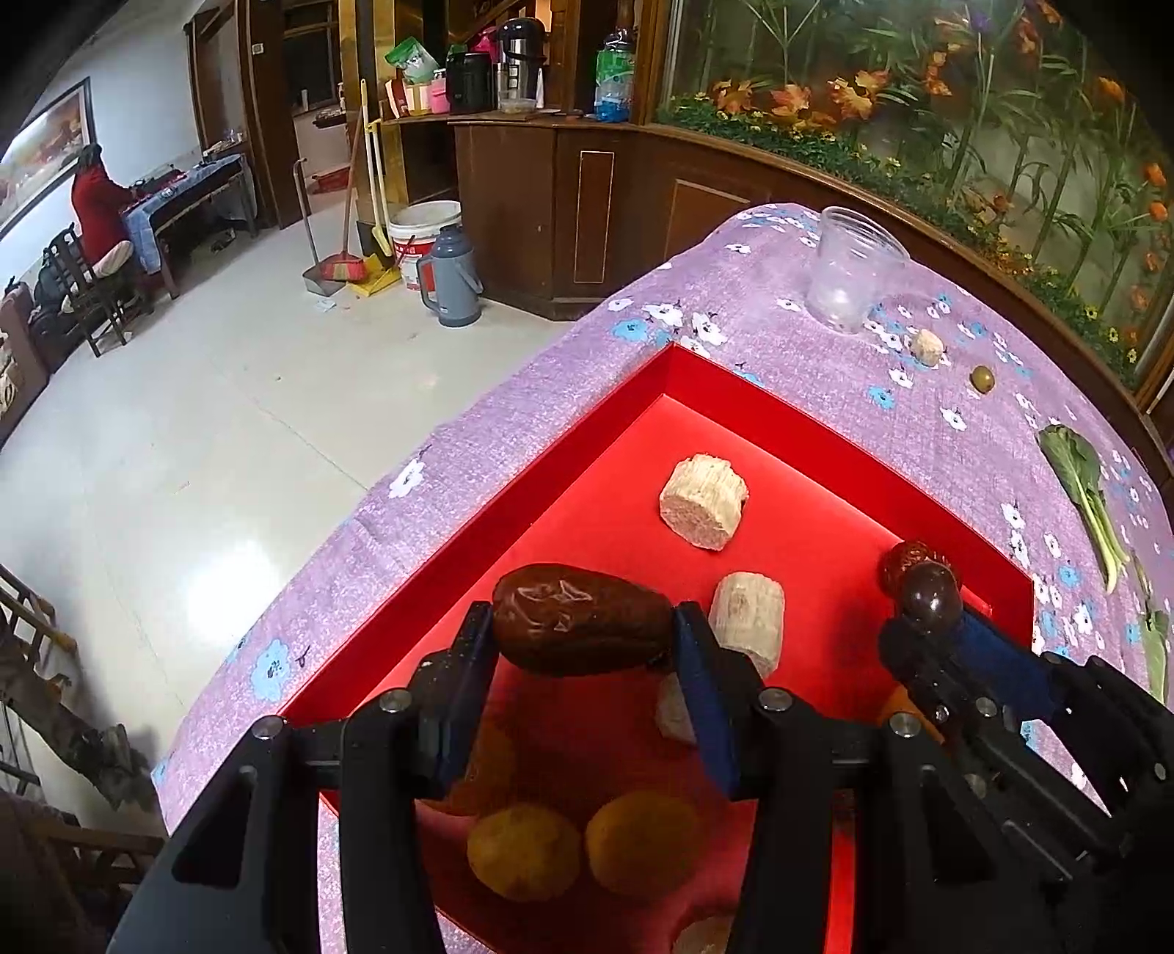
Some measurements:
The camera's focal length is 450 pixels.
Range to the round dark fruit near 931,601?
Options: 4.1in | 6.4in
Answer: 4.1in
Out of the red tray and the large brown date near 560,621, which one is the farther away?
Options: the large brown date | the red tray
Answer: the red tray
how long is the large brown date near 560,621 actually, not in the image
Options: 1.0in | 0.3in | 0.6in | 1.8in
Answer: 1.8in
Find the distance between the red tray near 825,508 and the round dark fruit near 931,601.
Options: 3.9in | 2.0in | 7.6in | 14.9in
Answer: 3.9in
